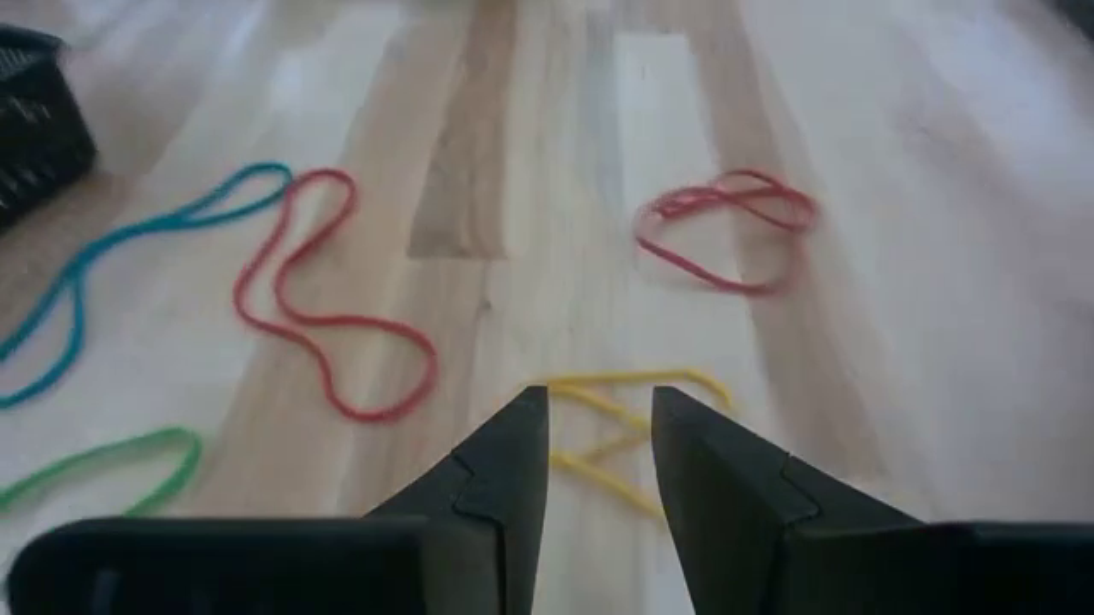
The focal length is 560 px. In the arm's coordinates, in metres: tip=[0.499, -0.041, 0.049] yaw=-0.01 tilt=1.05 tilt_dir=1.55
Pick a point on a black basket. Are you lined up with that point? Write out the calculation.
Black basket: pixel (47, 146)
Where the gripper would land, going straight down: (584, 519)
Gap right in the image ≈ -0.215 m
Gap up in the image ≈ 0.138 m
Image right, in the arm's axes = (cos(yaw), sin(yaw)) = (cos(-0.01), sin(-0.01)) = (1.000, -0.010)
Image up, in the arm's axes = (-sin(yaw), cos(yaw)) = (0.010, 1.000)
Move = gap right × image right + gap up × image up = -0.215 × (1.000, -0.010) + 0.138 × (0.010, 1.000) = (-0.214, 0.140) m
New position = tip + move = (0.499, -0.041) + (-0.214, 0.140) = (0.285, 0.099) m
Length of the move = √((-0.214)² + 0.140²) = 0.256 m
Lined up (within 0.02 m)? 0.256 ≥ 0.02, so no
